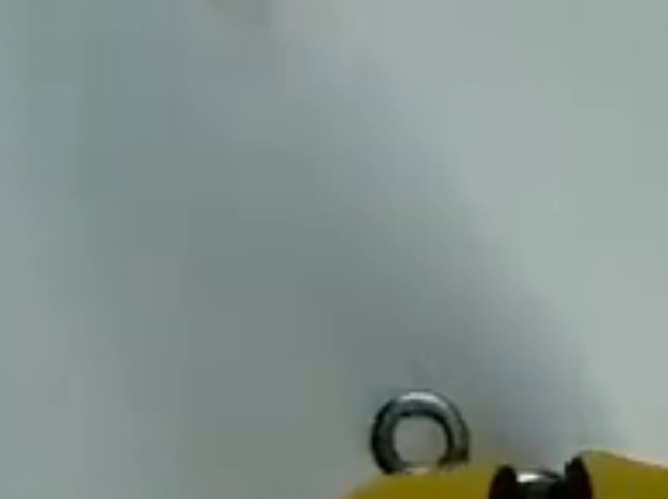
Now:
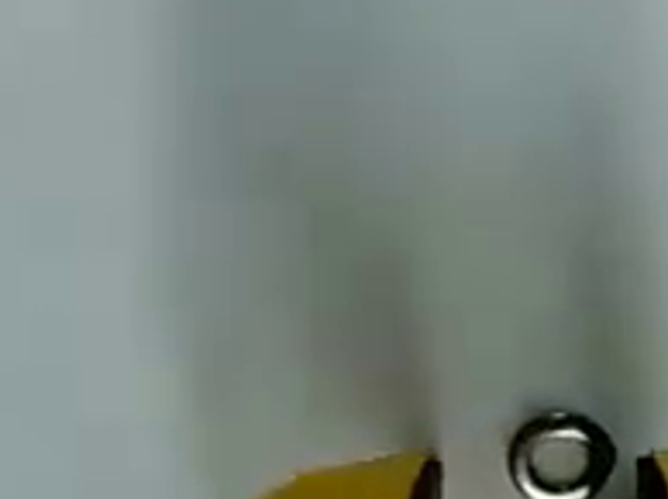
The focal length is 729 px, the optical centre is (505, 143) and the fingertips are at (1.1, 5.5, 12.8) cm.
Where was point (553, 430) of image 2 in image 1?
[405, 420]
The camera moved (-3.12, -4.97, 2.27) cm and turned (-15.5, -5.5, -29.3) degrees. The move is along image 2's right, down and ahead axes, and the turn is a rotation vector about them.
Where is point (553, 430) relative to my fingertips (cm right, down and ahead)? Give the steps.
Match in image 1: (405, 420)
Lens distortion: large, but it mostly cancels out here
With the camera's turn undone = (405, 420) rotated by (15.5, 5.5, 29.3) degrees = (410, 156)
Shift in y = 156 − 430 = -274 px
Pixels from centre = 156 − 143 = 13 px
Depth = (focal length × move down − pixels from centre × move ahead) / shift = (729 × (-4.97) − 13 × 2.27) / (-274) = (-3623.13 − 29.51) / (-274) = -3652.64 / (-274) = 13.3 cm
Right of the camera ≈ 0.9 cm
Down from the camera ≈ 5.6 cm
Offset = (right, down, depth) − fingertips = (0.9, 5.6, 13.3) − (1.1, 5.5, 12.8) = (-0.2, 0.1, 0.5) cm
Between the fingers? maybe
